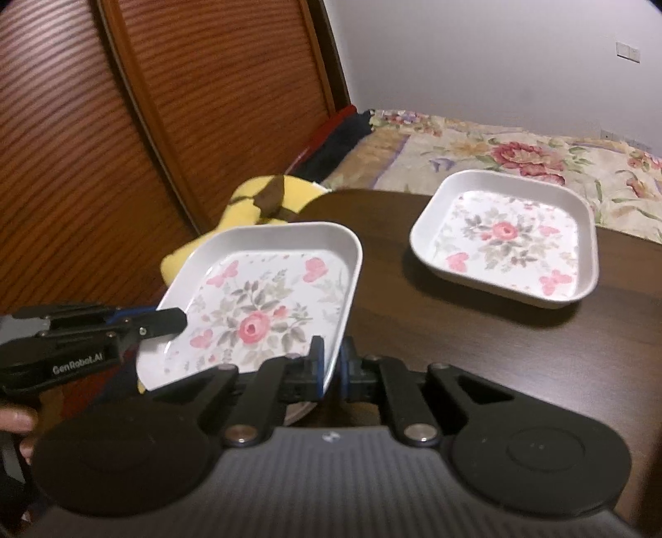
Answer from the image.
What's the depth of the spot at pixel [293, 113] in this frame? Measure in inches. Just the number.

36.3

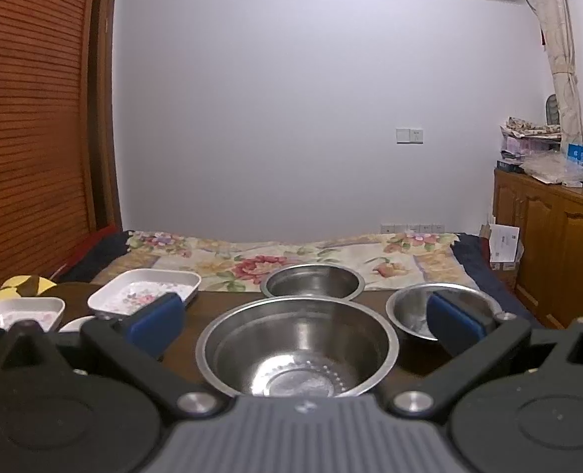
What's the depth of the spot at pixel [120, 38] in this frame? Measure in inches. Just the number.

83.1

